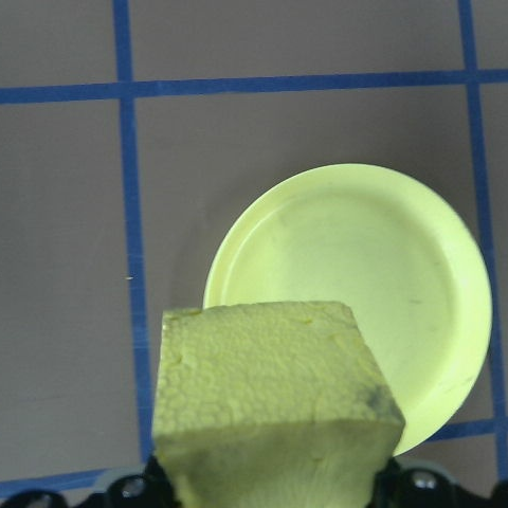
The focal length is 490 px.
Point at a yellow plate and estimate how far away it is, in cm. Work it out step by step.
Location: (357, 235)
Opposite edges: (256, 200), (478, 371)
Span in pixels = √((478 − 256)² + (371 − 200)²) = 280 px
Physical span ≈ 17.9 cm
Depth = focal length × physical span / span in pixels = 490 × 17.9 / 280 = 31.3 cm
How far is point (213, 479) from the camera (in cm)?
11.5
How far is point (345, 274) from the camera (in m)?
0.32
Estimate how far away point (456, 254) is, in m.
0.32
